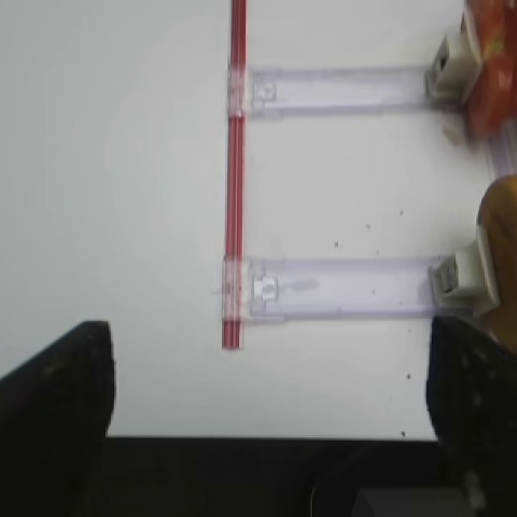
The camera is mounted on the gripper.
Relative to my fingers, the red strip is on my left.
